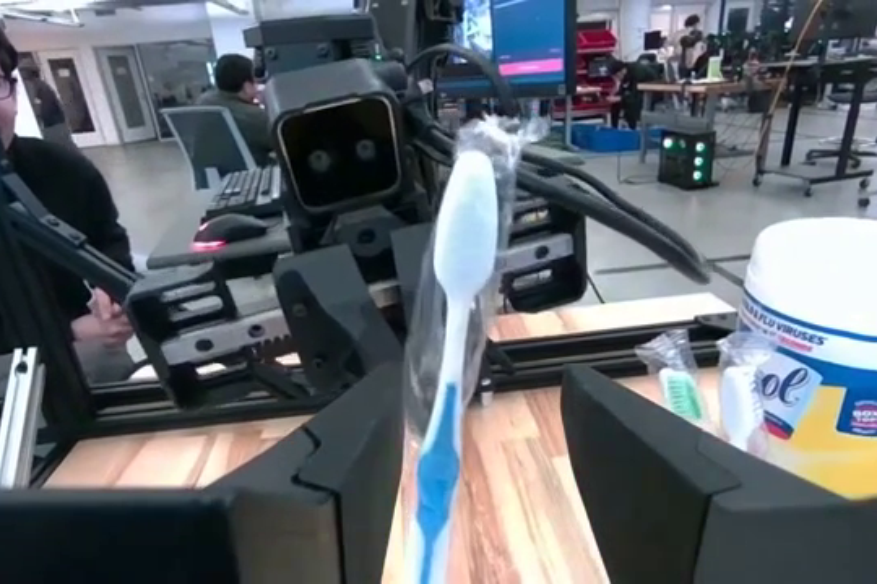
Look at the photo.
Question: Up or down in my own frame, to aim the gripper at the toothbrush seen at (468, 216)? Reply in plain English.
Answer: In the end effector's frame, the vertical direction toward the toothbrush seen at (468, 216) is up.

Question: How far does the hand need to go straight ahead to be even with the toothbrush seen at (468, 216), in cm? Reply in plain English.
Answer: The forward distance from the fingertips along the approach axis to the toothbrush seen at (468, 216) is 0.8 cm.

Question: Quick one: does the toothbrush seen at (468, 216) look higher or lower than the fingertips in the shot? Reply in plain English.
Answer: The toothbrush seen at (468, 216) is higher in the shot.

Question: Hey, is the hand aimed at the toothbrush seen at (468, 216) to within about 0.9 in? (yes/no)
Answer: No.

